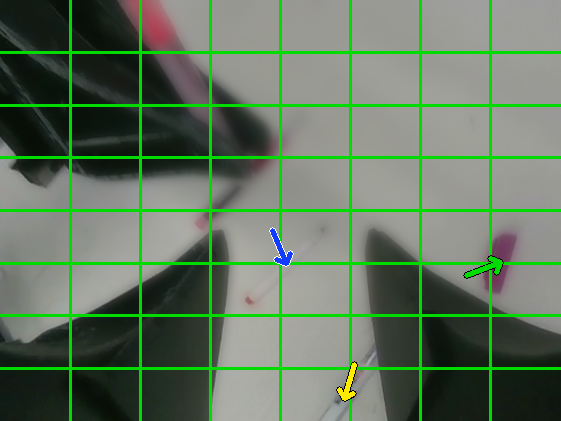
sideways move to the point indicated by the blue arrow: left by 1.2 cm
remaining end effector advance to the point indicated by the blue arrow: 12.1 cm
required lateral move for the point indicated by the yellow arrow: right
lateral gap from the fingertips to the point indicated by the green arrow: right by 13.6 cm
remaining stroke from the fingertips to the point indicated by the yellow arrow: 1.8 cm
